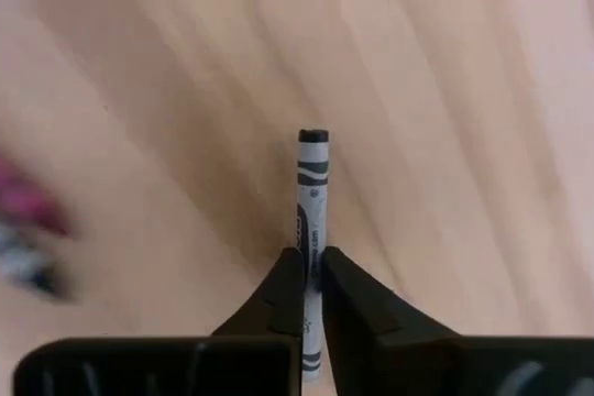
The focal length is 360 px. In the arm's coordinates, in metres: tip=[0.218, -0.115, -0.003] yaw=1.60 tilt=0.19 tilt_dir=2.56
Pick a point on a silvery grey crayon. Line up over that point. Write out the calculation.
Silvery grey crayon: pixel (311, 138)
Spot straight below the gripper: (311, 251)
Error right in the picture ≈ -0.003 m
Error up in the picture ≈ 0.038 m
Picture right, in the arm's axes = (cos(yaw), sin(yaw)) = (cos(1.60), sin(1.60)) = (-0.029, 1.000)
Picture up, in the arm's axes = (-sin(yaw), cos(yaw)) = (-1.000, -0.029)
Move = error right × picture right + error up × picture up = -0.003 × (-0.029, 1.000) + 0.038 × (-1.000, -0.029) = (-0.038, -0.004) m
New position = tip + move = (0.218, -0.115) + (-0.038, -0.004) = (0.180, -0.119) m
Distance to move = √((-0.038)² + (-0.004)²) = 0.038 m
Already lined up (within 0.02 m)? 0.038 ≥ 0.02, so no
